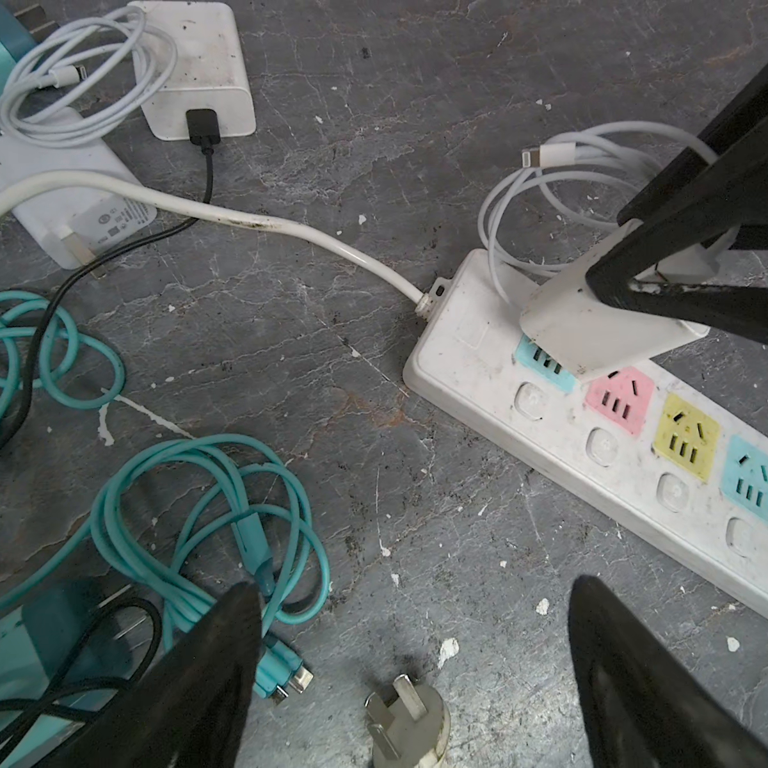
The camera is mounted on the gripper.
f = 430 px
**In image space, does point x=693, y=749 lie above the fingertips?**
no

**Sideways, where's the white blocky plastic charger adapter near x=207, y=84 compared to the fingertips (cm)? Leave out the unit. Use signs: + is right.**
-11

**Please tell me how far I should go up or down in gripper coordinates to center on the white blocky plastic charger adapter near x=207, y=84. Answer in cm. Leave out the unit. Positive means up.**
11

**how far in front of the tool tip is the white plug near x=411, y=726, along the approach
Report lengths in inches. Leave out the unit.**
1

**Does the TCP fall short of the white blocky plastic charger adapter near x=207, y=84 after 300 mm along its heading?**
no

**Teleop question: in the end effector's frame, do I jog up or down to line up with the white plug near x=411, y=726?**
down

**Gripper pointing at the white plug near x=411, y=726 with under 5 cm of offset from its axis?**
no

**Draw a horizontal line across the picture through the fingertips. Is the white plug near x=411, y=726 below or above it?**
below

